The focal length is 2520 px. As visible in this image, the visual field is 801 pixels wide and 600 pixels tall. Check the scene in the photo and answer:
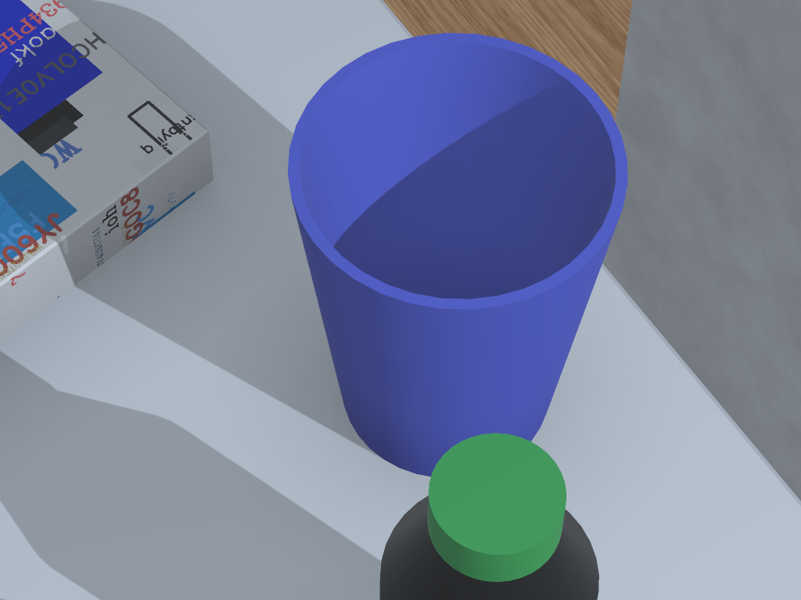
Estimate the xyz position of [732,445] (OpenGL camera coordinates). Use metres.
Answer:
(0.093, -0.041, -0.706)

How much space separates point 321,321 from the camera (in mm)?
726

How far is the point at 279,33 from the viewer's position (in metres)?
0.783

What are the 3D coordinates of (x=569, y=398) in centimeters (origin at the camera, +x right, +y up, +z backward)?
(4.8, -2.8, -71.3)

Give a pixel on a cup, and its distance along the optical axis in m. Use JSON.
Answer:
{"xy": [453, 218], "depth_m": 0.698}

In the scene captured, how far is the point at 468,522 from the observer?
543 mm

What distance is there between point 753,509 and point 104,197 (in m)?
0.203

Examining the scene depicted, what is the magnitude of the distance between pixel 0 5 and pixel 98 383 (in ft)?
0.408

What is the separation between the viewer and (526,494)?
1.793 feet

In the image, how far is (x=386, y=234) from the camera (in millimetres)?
696

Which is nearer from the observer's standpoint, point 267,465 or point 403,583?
point 403,583

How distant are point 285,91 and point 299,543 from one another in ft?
0.508

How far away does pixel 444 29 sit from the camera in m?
1.878

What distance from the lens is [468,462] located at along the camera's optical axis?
1.806 ft

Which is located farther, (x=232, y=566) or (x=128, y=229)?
(x=128, y=229)

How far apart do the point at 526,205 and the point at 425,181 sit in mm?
28

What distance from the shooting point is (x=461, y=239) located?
705mm

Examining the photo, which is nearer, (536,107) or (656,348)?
(536,107)
